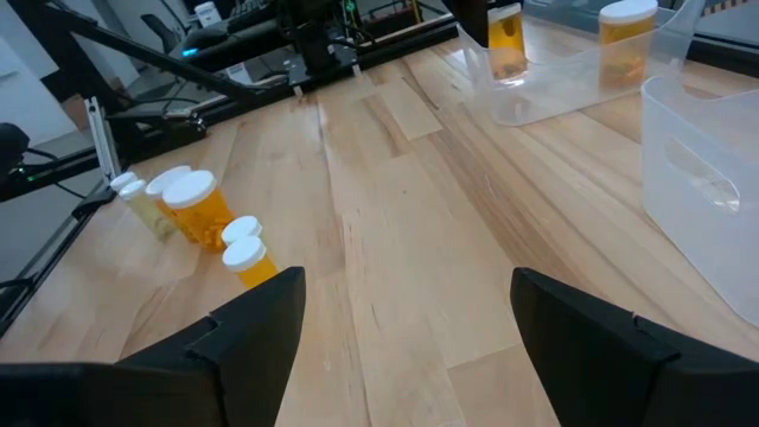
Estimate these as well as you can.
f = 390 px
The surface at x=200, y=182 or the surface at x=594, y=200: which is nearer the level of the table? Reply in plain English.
The one that's lower is the surface at x=594, y=200.

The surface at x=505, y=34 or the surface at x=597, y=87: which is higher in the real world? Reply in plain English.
The one that's higher is the surface at x=505, y=34.

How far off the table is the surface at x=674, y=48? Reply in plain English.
The surface at x=674, y=48 is 0.030m above the table.

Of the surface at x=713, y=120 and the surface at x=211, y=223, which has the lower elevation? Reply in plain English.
The one that's lower is the surface at x=211, y=223.

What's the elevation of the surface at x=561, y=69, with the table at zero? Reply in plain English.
Measured up from the table, the surface at x=561, y=69 is at 0.045m.

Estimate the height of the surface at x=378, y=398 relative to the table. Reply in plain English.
The surface at x=378, y=398 is 0.000m above the table.

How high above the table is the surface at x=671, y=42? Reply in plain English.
The surface at x=671, y=42 is 0.037m above the table.

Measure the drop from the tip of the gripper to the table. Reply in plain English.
The tool tip's height over the table is 0.116m.

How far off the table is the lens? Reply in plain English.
The camera is 0.197m above the table.

